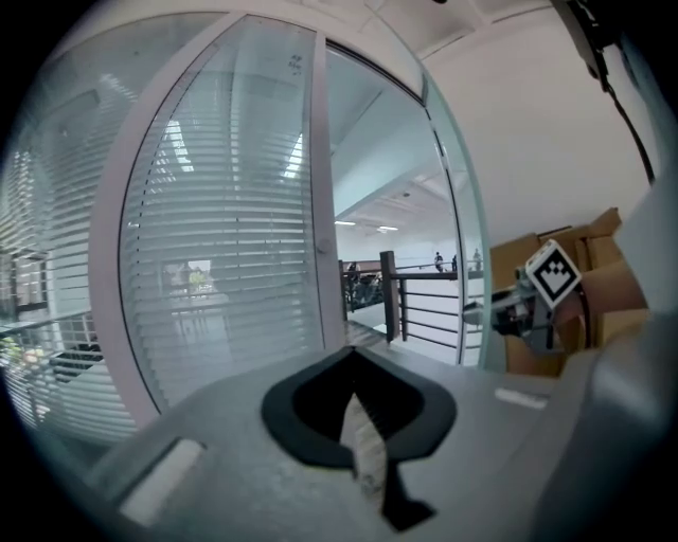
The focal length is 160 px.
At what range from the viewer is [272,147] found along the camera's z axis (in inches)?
10.82

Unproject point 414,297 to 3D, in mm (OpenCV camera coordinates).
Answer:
(733, 310, 1576)

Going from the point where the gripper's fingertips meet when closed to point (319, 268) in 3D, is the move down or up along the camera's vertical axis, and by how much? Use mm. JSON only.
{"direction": "up", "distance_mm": 54}

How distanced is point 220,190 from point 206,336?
258 millimetres

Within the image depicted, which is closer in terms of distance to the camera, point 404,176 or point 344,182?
point 404,176

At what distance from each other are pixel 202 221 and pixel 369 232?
4.346 meters

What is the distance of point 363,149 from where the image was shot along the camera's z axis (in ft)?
6.466

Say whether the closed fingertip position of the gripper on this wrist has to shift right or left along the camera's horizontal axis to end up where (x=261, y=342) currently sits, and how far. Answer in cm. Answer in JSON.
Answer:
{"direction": "left", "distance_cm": 16.2}

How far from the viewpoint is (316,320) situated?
1.034 ft

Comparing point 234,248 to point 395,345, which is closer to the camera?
point 234,248

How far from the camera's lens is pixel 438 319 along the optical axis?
4.363ft

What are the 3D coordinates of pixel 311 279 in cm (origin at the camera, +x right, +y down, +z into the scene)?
(-6.5, 2.3, 31.6)

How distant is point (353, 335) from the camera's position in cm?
228.5

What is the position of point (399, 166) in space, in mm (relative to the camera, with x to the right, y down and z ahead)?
(615, -1135, 1550)

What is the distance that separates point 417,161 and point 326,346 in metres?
1.806

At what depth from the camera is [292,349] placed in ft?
0.950

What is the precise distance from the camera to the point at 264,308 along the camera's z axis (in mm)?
268

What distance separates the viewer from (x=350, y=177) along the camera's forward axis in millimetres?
2329

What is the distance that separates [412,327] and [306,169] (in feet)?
5.777

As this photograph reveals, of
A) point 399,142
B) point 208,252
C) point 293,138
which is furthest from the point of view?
point 399,142

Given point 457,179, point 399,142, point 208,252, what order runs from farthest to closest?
point 399,142, point 457,179, point 208,252

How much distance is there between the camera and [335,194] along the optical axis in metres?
2.741

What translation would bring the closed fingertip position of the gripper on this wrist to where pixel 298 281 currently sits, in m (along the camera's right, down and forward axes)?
(-0.098, -0.029, 0.194)

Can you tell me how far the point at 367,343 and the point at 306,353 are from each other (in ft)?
6.223

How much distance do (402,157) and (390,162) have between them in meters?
0.174

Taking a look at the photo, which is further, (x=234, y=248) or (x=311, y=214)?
(x=311, y=214)

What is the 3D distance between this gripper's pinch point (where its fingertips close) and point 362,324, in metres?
2.692
